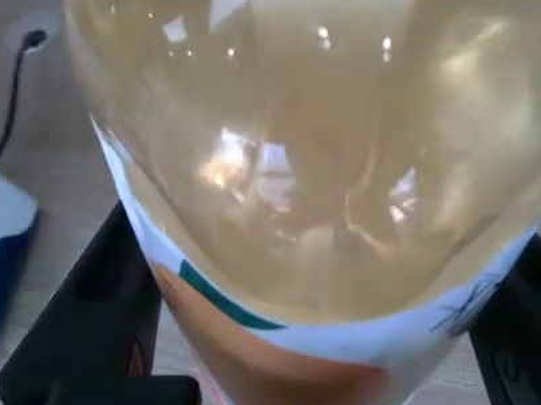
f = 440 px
> Need depth of the point at [43, 259] from the camera.
0.282 metres
> Determine whether the point at [450, 390] or the point at [58, 202] is closer to the camera.
The point at [450, 390]
> the camera and the point at [68, 169] less than 0.8 metres apart? Reply YES or NO.
YES
